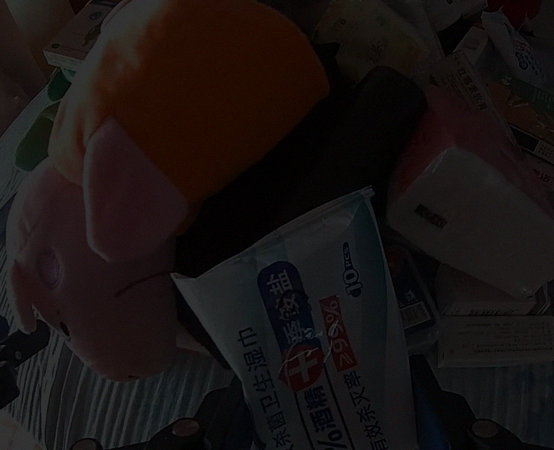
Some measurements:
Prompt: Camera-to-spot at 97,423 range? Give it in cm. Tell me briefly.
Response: It's roughly 17.9 centimeters from the lens.

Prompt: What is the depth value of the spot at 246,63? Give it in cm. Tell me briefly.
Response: That's 12.2 centimeters.

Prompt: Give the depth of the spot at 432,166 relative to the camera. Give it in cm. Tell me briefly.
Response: About 12.1 centimeters.

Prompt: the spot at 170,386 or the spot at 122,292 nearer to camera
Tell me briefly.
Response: That would be the spot at 122,292.

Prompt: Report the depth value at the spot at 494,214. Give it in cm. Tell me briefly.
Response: About 12.2 centimeters.

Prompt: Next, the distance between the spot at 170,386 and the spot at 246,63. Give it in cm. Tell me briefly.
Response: About 17.6 centimeters apart.

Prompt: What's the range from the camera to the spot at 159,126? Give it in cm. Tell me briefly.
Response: 11.8 centimeters.

